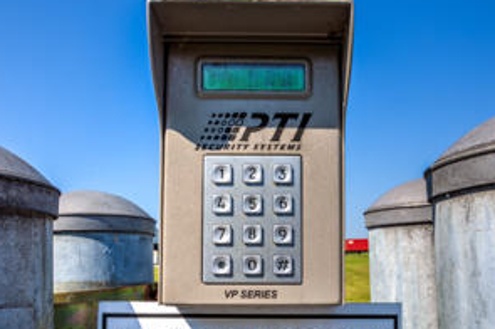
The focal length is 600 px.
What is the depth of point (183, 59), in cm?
41.4
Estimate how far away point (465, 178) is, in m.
0.453
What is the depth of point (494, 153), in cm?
43.6
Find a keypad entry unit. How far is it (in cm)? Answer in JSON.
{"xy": [252, 150], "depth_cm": 40.4}
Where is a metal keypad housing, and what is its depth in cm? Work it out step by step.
Position in the image: (252, 219)
Endpoints: (252, 156), (252, 282)
Apparent size = 282 - 156 = 126 px
Actual size ≈ 8.4 cm
Depth = focal length * actual size / apparent size = 600 * 8.4 / 126 = 40.0 cm
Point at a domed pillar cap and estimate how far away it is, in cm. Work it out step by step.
Position in the image: (101, 214)
Endpoints: (61, 208), (155, 222)
Apparent size = sqrt((155 - 61)^2 + (222 - 208)^2) = 95 px
Actual size ≈ 16.7 cm
Depth = focal length * actual size / apparent size = 600 * 16.7 / 95 = 105.5 cm
